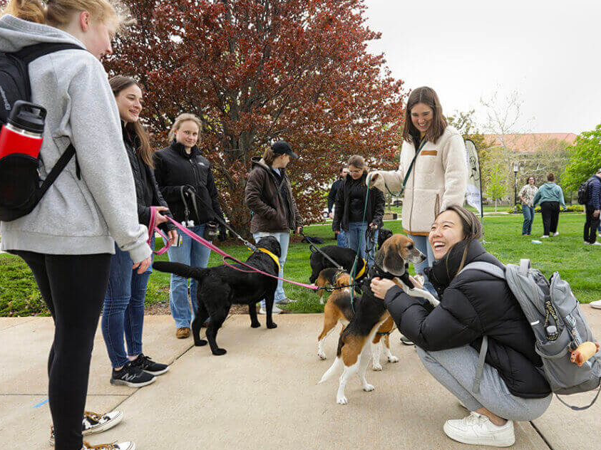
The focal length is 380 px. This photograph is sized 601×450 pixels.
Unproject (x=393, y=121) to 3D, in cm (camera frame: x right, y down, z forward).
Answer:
(308, -340, 1275)

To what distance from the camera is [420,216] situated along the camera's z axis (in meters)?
3.54

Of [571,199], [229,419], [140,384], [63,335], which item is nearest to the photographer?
[63,335]

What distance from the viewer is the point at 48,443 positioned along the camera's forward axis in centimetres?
232

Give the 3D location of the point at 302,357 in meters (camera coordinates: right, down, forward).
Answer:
(0.02, 1.24, 3.57)

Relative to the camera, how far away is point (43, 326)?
4716mm

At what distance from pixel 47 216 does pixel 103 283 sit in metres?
0.39

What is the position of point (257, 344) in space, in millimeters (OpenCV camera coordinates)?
(-445, 1237, 3915)

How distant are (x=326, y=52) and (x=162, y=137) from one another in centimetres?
526

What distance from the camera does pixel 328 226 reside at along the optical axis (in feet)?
62.3

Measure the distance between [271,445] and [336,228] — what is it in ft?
15.1

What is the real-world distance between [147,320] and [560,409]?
441 centimetres

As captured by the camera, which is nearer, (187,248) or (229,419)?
(229,419)

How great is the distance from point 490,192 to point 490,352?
47088mm

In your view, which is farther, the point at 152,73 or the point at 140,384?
the point at 152,73

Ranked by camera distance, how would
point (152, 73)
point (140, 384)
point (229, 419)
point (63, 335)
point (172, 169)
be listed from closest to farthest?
1. point (63, 335)
2. point (229, 419)
3. point (140, 384)
4. point (172, 169)
5. point (152, 73)

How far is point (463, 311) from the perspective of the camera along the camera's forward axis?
203cm

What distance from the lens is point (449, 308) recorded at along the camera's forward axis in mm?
2059

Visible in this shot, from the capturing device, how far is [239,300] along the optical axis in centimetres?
401

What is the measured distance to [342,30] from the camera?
11.3 metres

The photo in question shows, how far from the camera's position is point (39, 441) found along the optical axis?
2339mm

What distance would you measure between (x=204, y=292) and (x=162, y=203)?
3.26ft

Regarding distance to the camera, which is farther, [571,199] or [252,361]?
[571,199]
